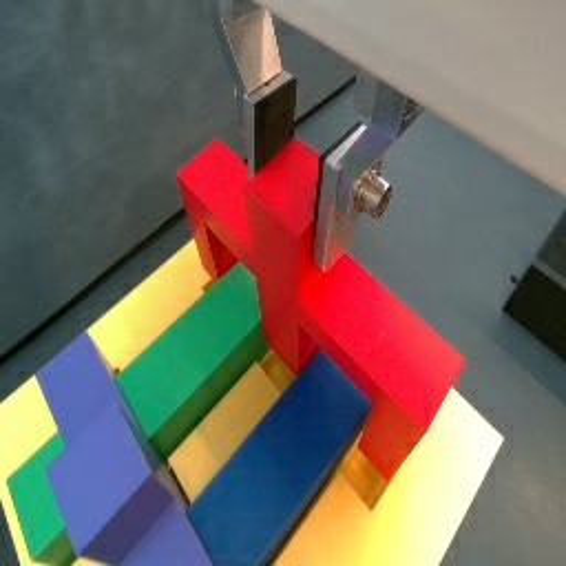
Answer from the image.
distance from camera to the point at (49, 346)?
Around 12.0 inches.

Give me the range from the camera to the point at (231, 186).
Around 7.2 inches.

What depth would a depth sensor at the camera report for the point at (418, 505)?
Around 7.4 inches.

Is the point at (56, 164) further away from the camera than the point at (279, 98)? (yes/no)
Yes.

I want to know how far the point at (337, 478) is from the camera.
Around 7.7 inches.

Depth reading at the point at (542, 295)?
Around 10.6 inches.

